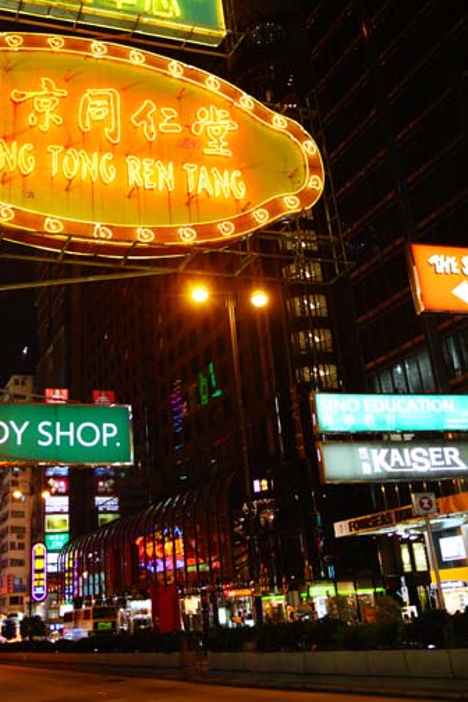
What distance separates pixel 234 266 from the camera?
1365 cm

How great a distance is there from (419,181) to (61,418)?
48.1m

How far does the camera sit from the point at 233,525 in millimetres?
77410

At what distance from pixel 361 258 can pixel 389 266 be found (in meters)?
2.22

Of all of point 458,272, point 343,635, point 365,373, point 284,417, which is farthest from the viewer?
point 284,417

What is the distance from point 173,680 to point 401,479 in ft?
67.3

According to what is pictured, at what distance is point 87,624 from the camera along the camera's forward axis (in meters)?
75.1

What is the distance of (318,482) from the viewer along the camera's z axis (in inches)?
3018

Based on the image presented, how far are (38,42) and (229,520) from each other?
71.2 m

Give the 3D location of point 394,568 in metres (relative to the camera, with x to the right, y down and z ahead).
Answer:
(11.85, 15.95, 62.52)

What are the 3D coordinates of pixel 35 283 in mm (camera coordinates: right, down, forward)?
(-2551, -872, 9825)

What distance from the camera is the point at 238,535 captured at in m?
77.1

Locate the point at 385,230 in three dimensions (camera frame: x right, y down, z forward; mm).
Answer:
(10964, -8910, 57308)

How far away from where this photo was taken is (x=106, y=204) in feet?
30.5

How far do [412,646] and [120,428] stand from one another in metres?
14.7

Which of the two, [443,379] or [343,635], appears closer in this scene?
[343,635]

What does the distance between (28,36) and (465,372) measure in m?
45.0

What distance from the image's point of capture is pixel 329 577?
75444 millimetres

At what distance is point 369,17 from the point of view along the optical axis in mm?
60000

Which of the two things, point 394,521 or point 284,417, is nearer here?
point 394,521

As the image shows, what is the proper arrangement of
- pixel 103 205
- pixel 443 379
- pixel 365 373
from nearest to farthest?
pixel 103 205 → pixel 443 379 → pixel 365 373

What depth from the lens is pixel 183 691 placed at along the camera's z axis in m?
27.6

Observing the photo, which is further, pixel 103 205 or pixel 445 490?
pixel 445 490
